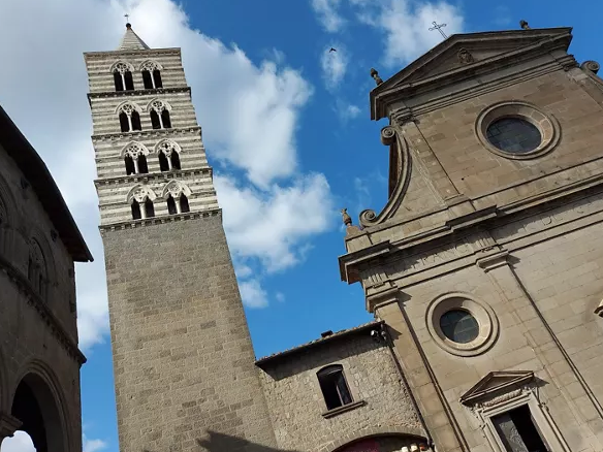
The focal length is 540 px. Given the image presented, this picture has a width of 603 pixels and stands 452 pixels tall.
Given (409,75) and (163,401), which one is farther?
(409,75)

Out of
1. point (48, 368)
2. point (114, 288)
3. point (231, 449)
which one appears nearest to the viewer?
point (48, 368)

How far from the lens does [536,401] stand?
45.0 feet

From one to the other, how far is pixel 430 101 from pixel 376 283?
25.1ft

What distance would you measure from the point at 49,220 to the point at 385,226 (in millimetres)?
10386

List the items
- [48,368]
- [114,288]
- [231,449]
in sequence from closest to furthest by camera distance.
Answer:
[48,368] < [231,449] < [114,288]

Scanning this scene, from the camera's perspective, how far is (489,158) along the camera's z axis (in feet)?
58.8

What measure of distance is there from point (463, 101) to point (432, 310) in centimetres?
831

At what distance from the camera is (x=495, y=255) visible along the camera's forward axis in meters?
15.8

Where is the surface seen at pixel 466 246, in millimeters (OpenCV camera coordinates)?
(5026, 612, 16302)

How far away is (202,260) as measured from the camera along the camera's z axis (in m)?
20.2

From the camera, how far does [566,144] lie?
58.4 ft

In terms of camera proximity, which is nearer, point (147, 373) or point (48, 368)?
point (48, 368)

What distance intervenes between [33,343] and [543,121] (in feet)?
55.5

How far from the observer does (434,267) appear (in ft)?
52.9

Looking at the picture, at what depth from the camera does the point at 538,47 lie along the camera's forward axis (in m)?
19.8

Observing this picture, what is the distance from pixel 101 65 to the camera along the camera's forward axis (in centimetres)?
2726

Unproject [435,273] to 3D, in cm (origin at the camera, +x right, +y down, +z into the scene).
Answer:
(400, 143, 1599)

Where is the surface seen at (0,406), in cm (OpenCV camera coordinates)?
(-534, 319, 968)

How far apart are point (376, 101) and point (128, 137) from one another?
11.5m

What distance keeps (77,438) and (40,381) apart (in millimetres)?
2851

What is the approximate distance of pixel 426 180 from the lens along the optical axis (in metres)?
17.9

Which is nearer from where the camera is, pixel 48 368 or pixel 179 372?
pixel 48 368
